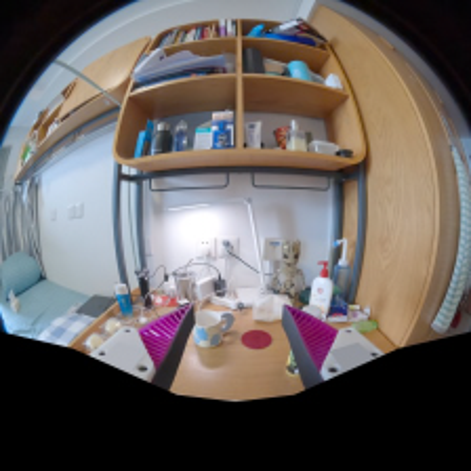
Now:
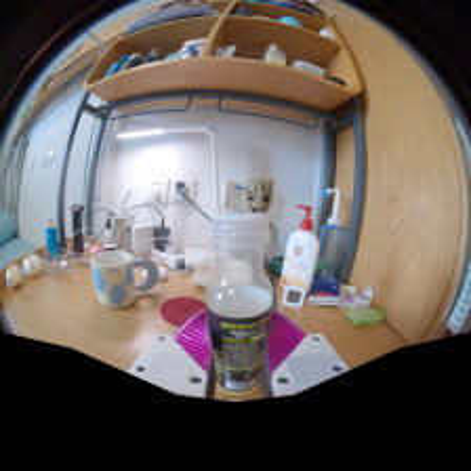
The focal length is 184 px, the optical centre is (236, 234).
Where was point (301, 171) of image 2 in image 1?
[317, 219]
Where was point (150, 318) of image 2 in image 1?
[237, 348]
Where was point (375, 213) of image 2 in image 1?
[371, 256]
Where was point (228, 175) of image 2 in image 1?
[263, 232]
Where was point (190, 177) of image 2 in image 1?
[233, 236]
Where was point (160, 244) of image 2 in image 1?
[221, 293]
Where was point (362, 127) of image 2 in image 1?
[364, 185]
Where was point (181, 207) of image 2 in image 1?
[229, 260]
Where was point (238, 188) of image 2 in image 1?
[273, 243]
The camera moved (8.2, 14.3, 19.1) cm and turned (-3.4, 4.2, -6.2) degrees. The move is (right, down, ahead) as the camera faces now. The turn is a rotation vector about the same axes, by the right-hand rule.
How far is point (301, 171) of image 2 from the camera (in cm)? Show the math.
In image 1: (317, 219)
Lens distortion: too large to triangulate
Estimated depth ≈ 58.7 cm
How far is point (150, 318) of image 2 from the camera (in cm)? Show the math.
In image 1: (237, 348)
Lens distortion: too large to triangulate
Estimated depth ≈ 25.4 cm
